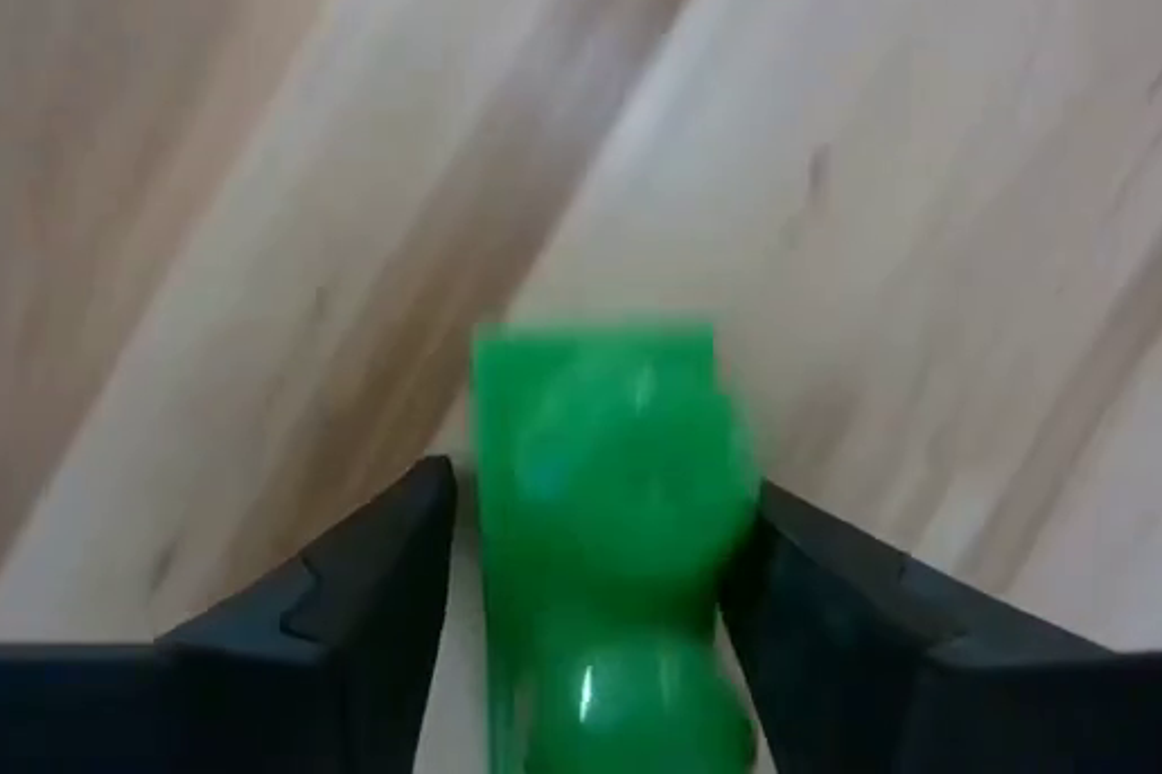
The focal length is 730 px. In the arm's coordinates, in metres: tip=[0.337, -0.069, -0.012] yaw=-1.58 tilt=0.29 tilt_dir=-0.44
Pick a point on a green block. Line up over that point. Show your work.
Green block: at (601, 470)
Going straight down, the gripper lands at: (586, 501)
Offset right in the picture ≈ -0.004 m
Offset up in the picture ≈ 0.012 m
Picture right, in the arm's axes = (cos(yaw), sin(yaw)) = (cos(-1.58), sin(-1.58)) = (-0.009, -1.000)
Picture up, in the arm's axes = (-sin(yaw), cos(yaw)) = (1.000, -0.009)
Move = offset right * picture right + offset up * picture up = -0.004 * (-0.009, -1.000) + 0.012 * (1.000, -0.009) = (0.012, 0.004) m
New position = tip + move = (0.337, -0.069) + (0.012, 0.004) = (0.349, -0.065) m
Distance to move = sqrt(0.012^2 + 0.004^2) = 0.013 m
Lined up before the move (within 0.02 m)? 0.013 < 0.02, so yes
